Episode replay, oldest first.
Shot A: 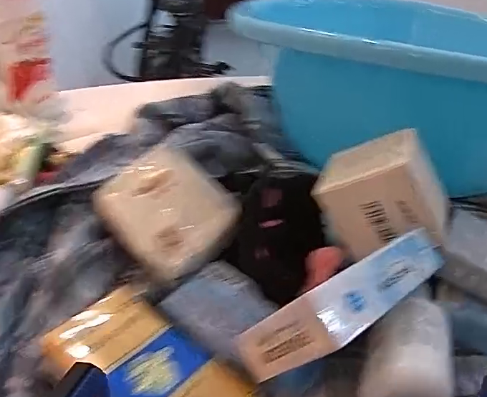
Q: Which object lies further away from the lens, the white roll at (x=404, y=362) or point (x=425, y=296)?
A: Point (x=425, y=296).
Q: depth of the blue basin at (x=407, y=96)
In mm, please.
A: 238 millimeters.
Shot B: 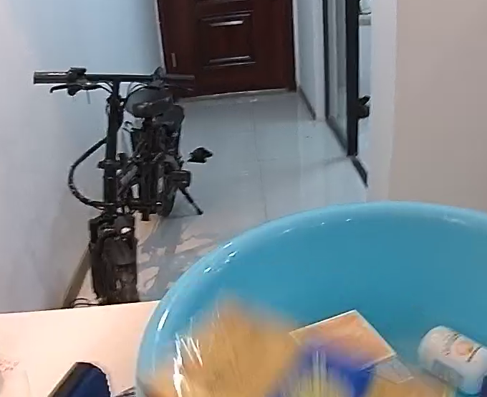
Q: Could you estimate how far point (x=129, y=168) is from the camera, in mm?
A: 1473 millimeters.
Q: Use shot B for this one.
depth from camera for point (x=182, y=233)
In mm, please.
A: 2040 millimeters.
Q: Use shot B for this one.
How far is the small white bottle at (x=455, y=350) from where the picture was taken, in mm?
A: 291 millimeters.
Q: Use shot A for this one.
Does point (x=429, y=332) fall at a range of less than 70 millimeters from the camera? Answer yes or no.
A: No.
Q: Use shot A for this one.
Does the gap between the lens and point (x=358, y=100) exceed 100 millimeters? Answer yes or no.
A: Yes.
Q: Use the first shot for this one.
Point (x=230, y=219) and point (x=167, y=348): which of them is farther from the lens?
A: Point (x=230, y=219).
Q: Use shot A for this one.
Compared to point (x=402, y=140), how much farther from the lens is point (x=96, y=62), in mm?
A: 1564 millimeters.
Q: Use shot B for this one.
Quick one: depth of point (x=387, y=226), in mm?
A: 337 millimeters.
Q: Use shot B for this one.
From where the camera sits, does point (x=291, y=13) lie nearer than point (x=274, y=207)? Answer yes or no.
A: No.
